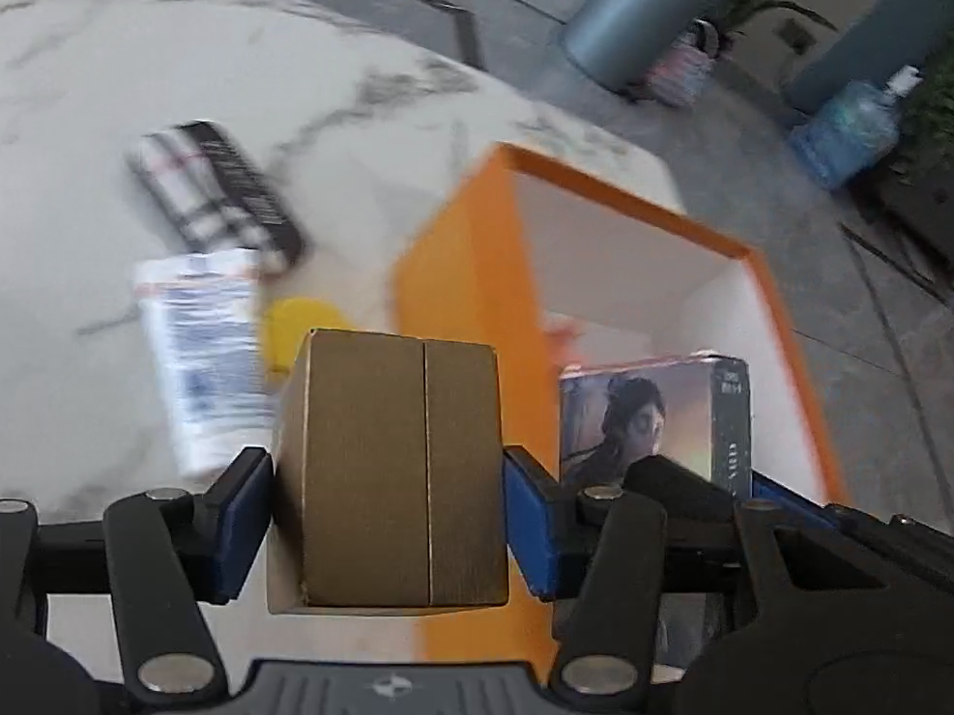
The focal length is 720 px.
The brown carton seen at (388,469): how wide in millimeters?
Approximately 45 mm.
Give me the range from the camera to the brown carton seen at (388,469). Report lengths in millimeters.
Approximately 137 mm.
